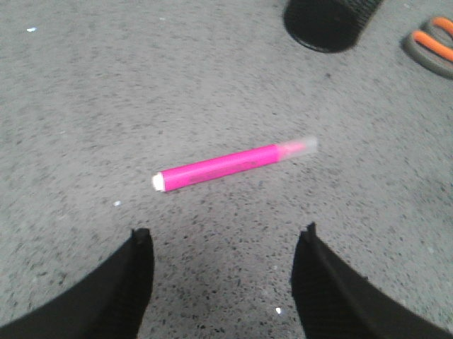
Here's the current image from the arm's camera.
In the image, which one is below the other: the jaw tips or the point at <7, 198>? the jaw tips
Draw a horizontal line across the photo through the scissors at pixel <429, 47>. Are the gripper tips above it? no
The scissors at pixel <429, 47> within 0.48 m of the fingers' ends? yes
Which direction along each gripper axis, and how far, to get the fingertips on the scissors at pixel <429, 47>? right 0.211 m, up 0.049 m and forward 0.275 m
